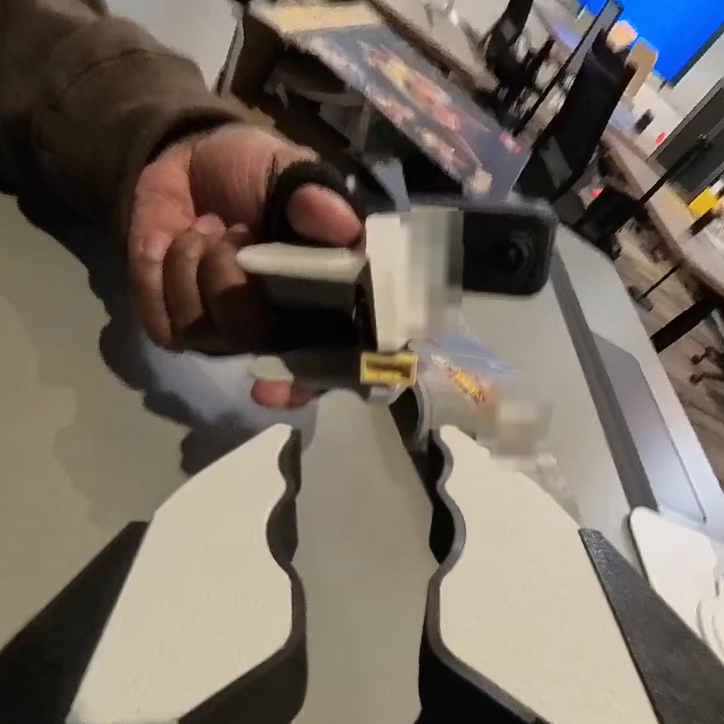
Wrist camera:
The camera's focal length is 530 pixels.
proximity winner the surface at (661, 216) vs the surface at (12, 582) - The surface at (12, 582).
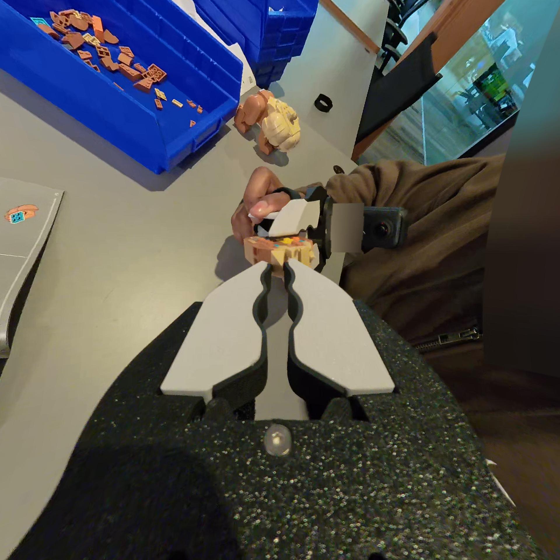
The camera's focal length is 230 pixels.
proximity winner the surface at (104, 335) vs the surface at (332, 129) - The surface at (104, 335).
